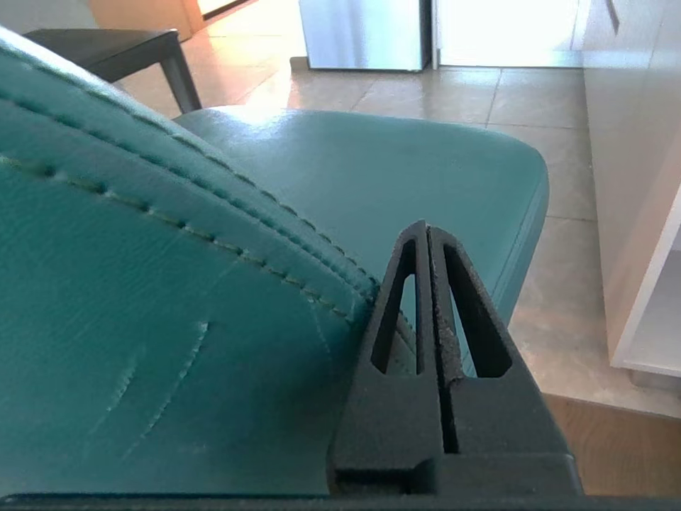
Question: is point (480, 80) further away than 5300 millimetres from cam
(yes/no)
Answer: no

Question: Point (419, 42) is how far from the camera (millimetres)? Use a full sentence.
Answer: In this image, the depth of point (419, 42) is roughly 2212 millimetres.

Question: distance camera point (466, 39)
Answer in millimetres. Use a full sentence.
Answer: The distance from the camera to point (466, 39) is 2199 millimetres.

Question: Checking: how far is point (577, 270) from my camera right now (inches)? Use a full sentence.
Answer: The z-distance from the camera to point (577, 270) is 42.9 inches.

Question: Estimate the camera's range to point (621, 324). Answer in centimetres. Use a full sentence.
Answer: Point (621, 324) lies at roughly 73.1 centimetres from the camera.

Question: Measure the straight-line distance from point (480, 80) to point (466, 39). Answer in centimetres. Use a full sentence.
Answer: distance from point (480, 80) to point (466, 39) is roughly 23.5 centimetres

